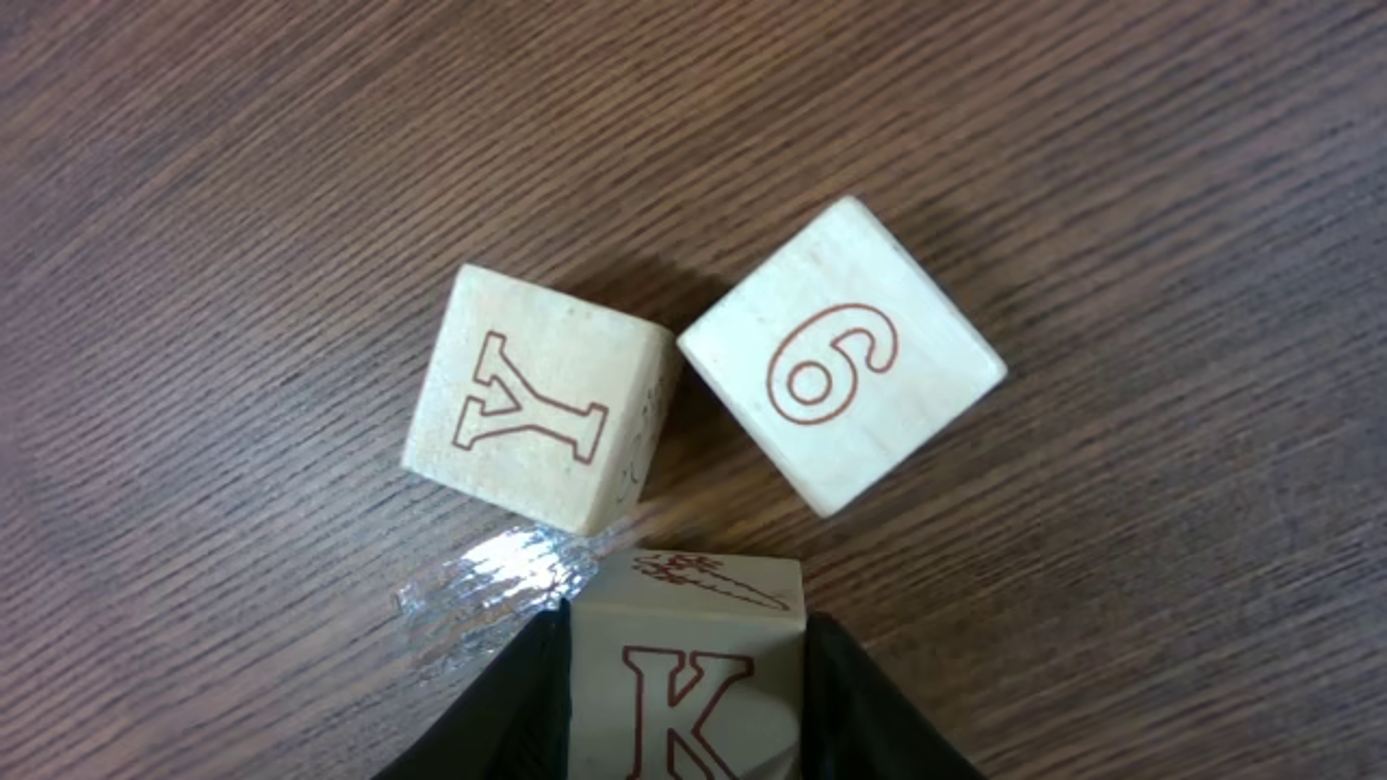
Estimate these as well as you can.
What gripper opening do I need for the numbered cube at <846, 360>, in centimetres? Tell me briefly. About 2.9cm across.
